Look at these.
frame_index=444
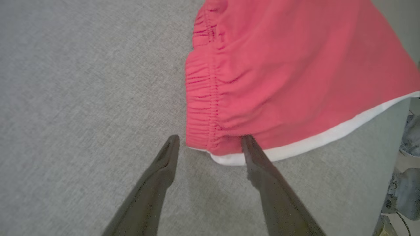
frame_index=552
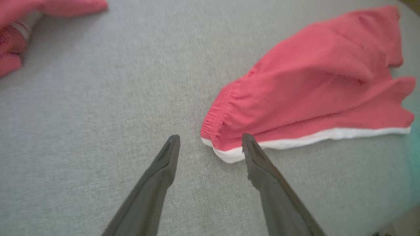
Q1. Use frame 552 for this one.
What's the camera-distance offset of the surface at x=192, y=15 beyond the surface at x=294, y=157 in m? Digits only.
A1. 0.047

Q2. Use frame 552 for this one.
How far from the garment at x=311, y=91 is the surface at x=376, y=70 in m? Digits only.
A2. 0.110

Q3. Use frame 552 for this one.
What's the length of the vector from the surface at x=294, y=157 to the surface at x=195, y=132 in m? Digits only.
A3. 0.109

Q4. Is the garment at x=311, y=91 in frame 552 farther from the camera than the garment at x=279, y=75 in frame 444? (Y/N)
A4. Y

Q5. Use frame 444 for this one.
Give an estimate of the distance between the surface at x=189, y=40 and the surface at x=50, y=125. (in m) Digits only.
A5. 0.121

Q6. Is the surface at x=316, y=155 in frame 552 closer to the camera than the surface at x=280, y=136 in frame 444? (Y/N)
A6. N

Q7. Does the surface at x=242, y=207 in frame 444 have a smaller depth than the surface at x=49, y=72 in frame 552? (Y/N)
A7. Y

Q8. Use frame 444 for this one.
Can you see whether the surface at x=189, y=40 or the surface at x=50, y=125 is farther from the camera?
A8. surface at x=189, y=40

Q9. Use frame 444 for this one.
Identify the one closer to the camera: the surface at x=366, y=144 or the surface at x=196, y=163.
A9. surface at x=196, y=163

